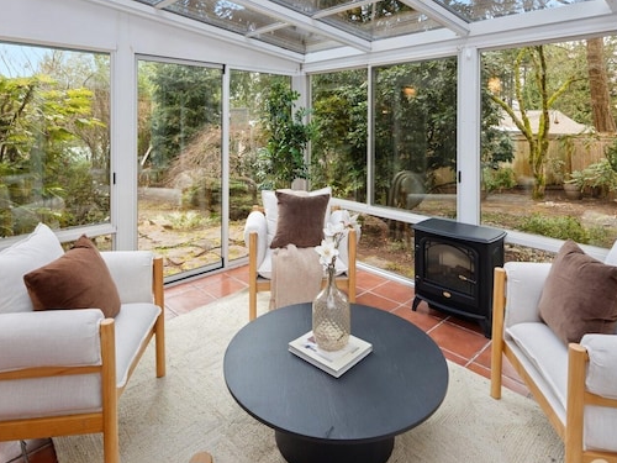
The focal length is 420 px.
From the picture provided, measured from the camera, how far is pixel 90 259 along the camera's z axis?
2147 mm

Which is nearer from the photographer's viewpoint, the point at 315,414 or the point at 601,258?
the point at 315,414

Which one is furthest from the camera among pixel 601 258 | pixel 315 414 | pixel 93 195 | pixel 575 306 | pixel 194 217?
pixel 194 217

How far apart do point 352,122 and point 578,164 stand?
2.29 m

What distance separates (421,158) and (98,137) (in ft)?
9.61

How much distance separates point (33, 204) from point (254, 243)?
1.75 metres

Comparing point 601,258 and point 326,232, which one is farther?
point 601,258

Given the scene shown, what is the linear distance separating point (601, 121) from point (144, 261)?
3.24 m

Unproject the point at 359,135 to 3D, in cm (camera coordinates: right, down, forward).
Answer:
(56, -106, 461)

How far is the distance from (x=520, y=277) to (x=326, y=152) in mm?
3119

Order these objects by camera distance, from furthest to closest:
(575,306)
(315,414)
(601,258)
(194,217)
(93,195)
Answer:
1. (194,217)
2. (93,195)
3. (601,258)
4. (575,306)
5. (315,414)

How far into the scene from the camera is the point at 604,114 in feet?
9.69

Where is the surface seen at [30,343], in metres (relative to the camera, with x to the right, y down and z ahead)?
(-1.05, 0.42, 1.59)

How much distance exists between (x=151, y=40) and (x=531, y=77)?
323 centimetres

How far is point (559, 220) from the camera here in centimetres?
329

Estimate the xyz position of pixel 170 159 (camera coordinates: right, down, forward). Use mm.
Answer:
(-1337, -697, 4064)

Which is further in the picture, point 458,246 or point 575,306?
point 458,246

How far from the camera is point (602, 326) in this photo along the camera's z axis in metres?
1.83

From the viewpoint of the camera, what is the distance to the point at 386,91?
4263 mm

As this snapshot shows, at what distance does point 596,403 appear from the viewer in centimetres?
152

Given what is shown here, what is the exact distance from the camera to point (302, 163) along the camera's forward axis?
4.66 m

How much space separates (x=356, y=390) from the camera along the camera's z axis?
175 cm

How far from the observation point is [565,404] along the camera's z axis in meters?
1.66
